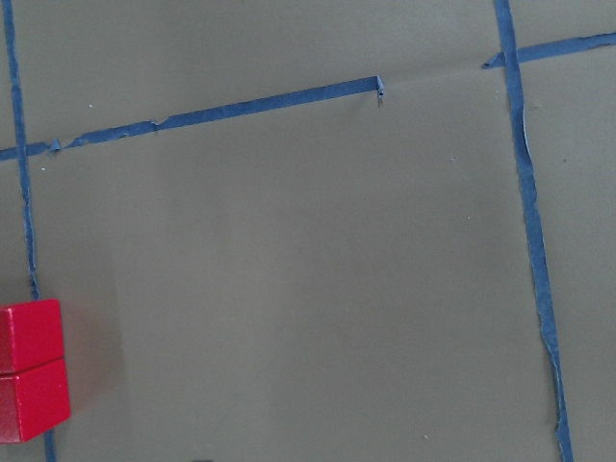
How much farther into the scene does pixel (x=209, y=141) lie than pixel (x=547, y=103)? Measure in centimetres.
4.7

distance camera pixel (x=336, y=320)
Measure in centimetres.
32.8

the depth at pixel (x=187, y=194)? Measure in centimetres.
35.3

